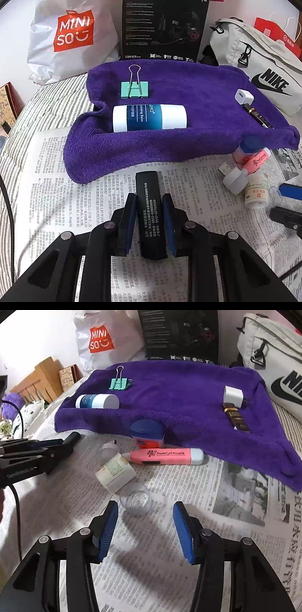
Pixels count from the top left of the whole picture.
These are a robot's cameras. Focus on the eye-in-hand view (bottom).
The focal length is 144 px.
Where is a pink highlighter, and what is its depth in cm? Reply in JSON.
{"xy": [165, 456], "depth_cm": 14.4}
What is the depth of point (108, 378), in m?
0.267
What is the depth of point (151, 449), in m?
0.152
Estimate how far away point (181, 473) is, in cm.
14.3
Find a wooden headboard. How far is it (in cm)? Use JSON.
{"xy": [42, 377], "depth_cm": 57.2}
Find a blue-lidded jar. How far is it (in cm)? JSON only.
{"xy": [147, 433], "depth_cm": 13.9}
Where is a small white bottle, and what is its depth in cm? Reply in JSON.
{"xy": [116, 475], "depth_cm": 13.0}
